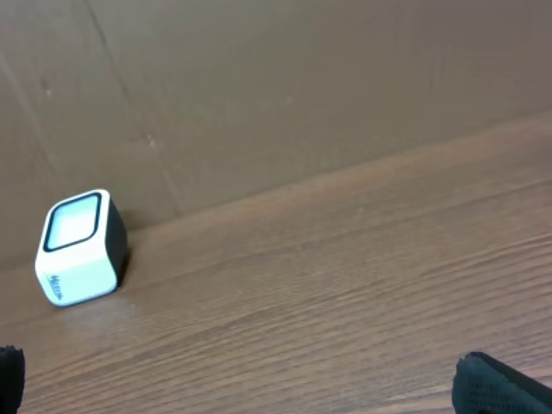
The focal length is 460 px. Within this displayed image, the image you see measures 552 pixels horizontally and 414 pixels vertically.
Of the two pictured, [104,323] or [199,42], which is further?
[199,42]

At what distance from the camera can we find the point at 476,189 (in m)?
0.493

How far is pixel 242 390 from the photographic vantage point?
13.32 inches

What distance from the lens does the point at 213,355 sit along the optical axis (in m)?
0.381

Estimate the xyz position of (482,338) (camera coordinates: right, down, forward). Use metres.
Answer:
(0.140, 0.090, 0.323)

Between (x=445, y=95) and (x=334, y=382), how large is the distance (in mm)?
419

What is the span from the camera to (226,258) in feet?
1.699

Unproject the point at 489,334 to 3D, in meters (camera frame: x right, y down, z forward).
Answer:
(0.146, 0.088, 0.325)

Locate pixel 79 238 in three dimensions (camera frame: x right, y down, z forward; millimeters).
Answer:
(-231, 37, 520)

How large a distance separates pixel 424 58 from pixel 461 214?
0.733 ft

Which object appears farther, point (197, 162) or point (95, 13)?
point (197, 162)

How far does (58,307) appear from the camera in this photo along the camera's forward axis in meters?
0.527

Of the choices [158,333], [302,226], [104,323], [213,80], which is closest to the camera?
[158,333]

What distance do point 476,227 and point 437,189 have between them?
0.089 meters

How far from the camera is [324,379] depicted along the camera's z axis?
0.328m

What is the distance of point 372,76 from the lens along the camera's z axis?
584 millimetres

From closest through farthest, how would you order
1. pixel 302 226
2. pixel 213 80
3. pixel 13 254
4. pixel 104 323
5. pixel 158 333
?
1. pixel 158 333
2. pixel 104 323
3. pixel 302 226
4. pixel 213 80
5. pixel 13 254

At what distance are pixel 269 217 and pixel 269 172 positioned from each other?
0.086m

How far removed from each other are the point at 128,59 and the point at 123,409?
0.411 m

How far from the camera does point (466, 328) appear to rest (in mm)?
334

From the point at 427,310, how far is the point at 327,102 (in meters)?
0.324

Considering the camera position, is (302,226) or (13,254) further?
(13,254)

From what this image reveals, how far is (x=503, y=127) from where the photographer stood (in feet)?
1.978
